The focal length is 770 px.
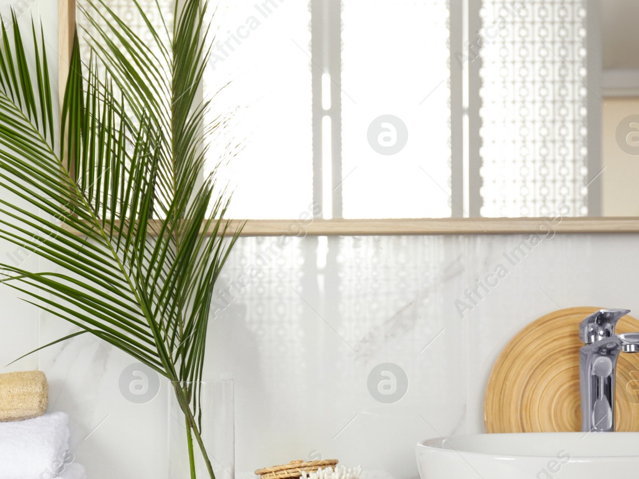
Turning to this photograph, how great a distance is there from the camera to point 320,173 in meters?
1.19

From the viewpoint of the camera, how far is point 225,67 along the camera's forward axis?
46.6 inches

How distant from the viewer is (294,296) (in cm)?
117

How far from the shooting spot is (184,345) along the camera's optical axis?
3.41 ft

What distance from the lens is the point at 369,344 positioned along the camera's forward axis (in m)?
1.18

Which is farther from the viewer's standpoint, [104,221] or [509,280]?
[509,280]

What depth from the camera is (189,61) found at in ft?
3.71

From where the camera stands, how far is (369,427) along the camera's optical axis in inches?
45.7

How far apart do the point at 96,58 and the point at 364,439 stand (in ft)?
2.32

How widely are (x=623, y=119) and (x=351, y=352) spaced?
0.56m

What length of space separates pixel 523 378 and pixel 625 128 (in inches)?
16.5

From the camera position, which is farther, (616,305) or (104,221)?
(616,305)

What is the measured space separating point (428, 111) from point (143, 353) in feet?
1.86

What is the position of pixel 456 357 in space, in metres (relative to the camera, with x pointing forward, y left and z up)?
(1.19, -0.21, -0.18)

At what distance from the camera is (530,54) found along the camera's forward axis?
1230 mm

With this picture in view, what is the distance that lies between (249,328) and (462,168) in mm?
411

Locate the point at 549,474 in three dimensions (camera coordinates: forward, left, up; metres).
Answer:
(0.83, -0.24, -0.25)

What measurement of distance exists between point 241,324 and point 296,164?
0.85 ft

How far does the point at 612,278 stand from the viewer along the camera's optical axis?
122 cm

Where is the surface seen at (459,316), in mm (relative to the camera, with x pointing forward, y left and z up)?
(1193, -213, -118)
